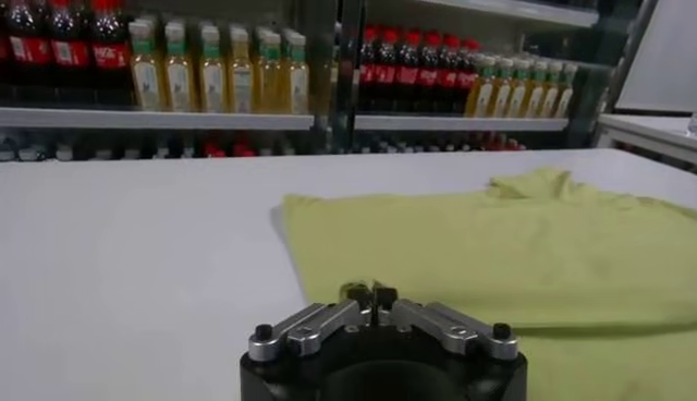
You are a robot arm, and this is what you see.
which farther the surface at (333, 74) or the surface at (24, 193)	surface at (333, 74)
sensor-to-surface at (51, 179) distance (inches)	14
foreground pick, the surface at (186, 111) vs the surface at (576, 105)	surface at (186, 111)
